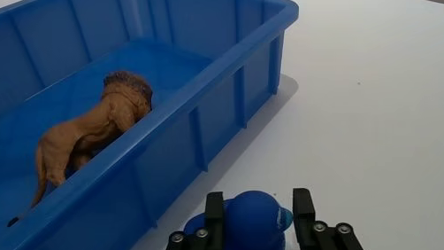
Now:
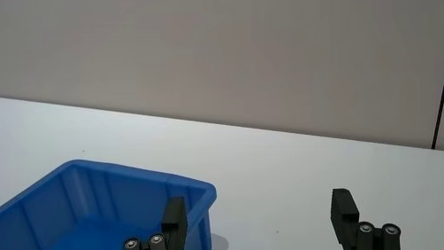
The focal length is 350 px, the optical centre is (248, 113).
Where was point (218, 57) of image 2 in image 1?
out of view
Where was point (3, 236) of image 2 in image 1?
[49, 27]
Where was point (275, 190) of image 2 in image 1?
[358, 44]
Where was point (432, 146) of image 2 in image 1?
out of view
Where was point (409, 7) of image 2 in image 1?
out of view
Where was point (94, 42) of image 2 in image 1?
out of view
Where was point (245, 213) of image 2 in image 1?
[320, 61]
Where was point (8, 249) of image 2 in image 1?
[55, 44]
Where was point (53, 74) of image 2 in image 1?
out of view
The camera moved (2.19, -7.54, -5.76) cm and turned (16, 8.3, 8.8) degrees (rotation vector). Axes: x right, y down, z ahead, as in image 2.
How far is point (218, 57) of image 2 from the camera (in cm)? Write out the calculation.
In image 1: out of view, so can't triangulate
Depth: about 54.8 cm
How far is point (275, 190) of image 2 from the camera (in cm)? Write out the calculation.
In image 1: (358, 44)
Lens distortion: small
Corrected for the turn = (358, 44) rotated by (-16, -8.3, -8.8) degrees = (299, 132)
Parallax in y = 132 - 190 = -58 px
Pixels from centre = 132 - 113 = 19 px
Depth = (focal length * move down - pixels from centre * move ahead) / parallax = (350 * (-7.54) - 19 * (-5.76)) / (-58) = (-2639 - (-109.44)) / (-58) = -2529.56 / (-58) = 43.6 cm
